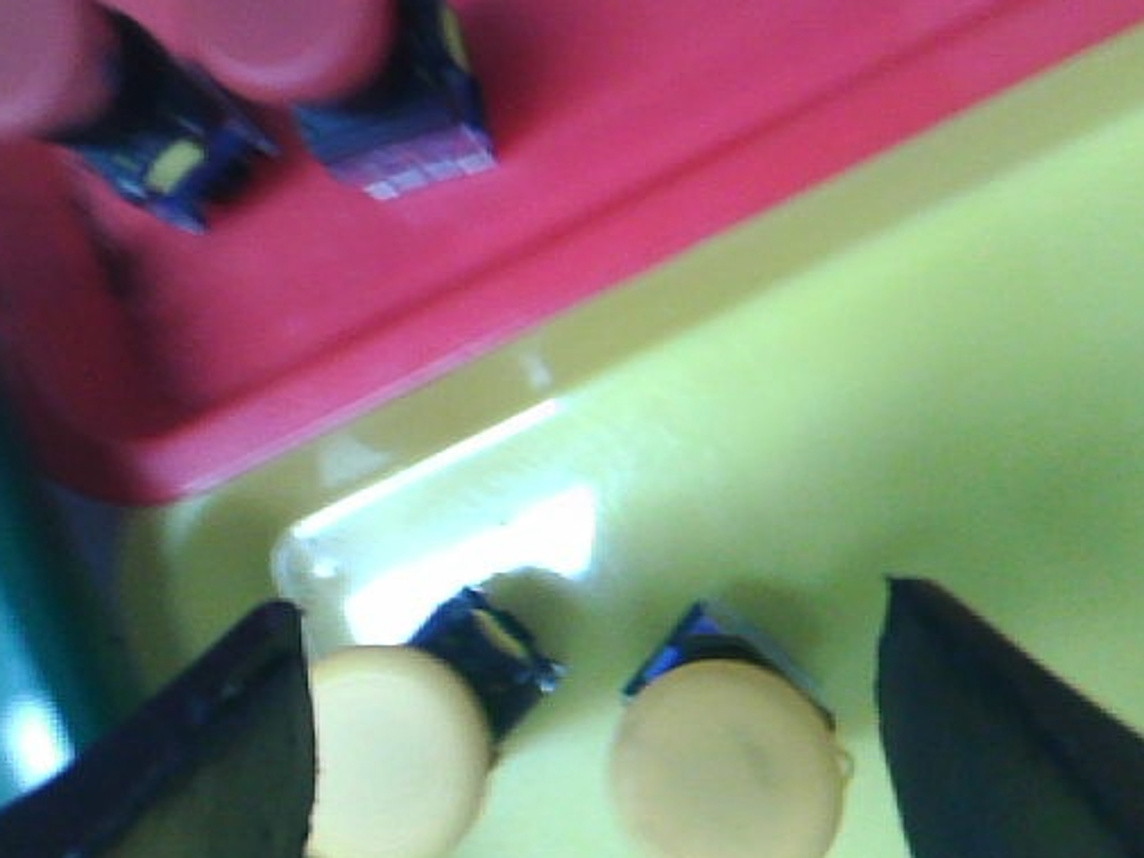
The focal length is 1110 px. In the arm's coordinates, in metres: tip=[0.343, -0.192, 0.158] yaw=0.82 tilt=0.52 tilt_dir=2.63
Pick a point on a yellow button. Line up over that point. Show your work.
Yellow button: pixel (730, 770)
Going straight down, the gripper lands at: (692, 596)
Error right in the picture: about 0.009 m
Error up in the picture: about -0.023 m
Picture right, in the arm's axes = (cos(yaw), sin(yaw)) = (cos(0.82), sin(0.82)) = (0.682, 0.731)
Picture up, in the arm's axes = (-sin(yaw), cos(yaw)) = (-0.731, 0.682)
Move = error right * picture right + error up * picture up = 0.009 * (0.682, 0.731) + (-0.023) * (-0.731, 0.682) = (0.023, -0.009) m
New position = tip + move = (0.343, -0.192) + (0.023, -0.009) = (0.366, -0.201) m
Length of the move = sqrt(0.023^2 + (-0.009)^2) = 0.025 m
Lined up before moving (within 0.02 m)? 0.025 >= 0.02, so no
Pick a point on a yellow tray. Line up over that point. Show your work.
Yellow tray: pixel (1006, 365)
Going straight down, the gripper lands at: (692, 596)
Error right in the picture: about 0.072 m
Error up in the picture: about 0.051 m
Picture right, in the arm's axes = (cos(yaw), sin(yaw)) = (cos(0.82), sin(0.82)) = (0.682, 0.731)
Picture up, in the arm's axes = (-sin(yaw), cos(yaw)) = (-0.731, 0.682)
Move = error right * picture right + error up * picture up = 0.072 * (0.682, 0.731) + 0.051 * (-0.731, 0.682) = (0.012, 0.087) m
New position = tip + move = (0.343, -0.192) + (0.012, 0.087) = (0.355, -0.105) m
Length of the move = sqrt(0.012^2 + 0.087^2) = 0.088 m
Lined up before moving (within 0.02 m)? 0.088 >= 0.02, so no
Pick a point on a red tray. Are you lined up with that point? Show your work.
Red tray: pixel (705, 30)
Going straight down, the gripper lands at: (692, 596)
Error right in the picture: about 0.007 m
Error up in the picture: about 0.133 m
Picture right, in the arm's axes = (cos(yaw), sin(yaw)) = (cos(0.82), sin(0.82)) = (0.682, 0.731)
Picture up, in the arm's axes = (-sin(yaw), cos(yaw)) = (-0.731, 0.682)
Move = error right * picture right + error up * picture up = 0.007 * (0.682, 0.731) + 0.133 * (-0.731, 0.682) = (-0.092, 0.096) m
New position = tip + move = (0.343, -0.192) + (-0.092, 0.096) = (0.251, -0.096) m
Length of the move = sqrt((-0.092)^2 + 0.096^2) = 0.133 m
Lined up (within 0.02 m)? 0.133 >= 0.02, so no
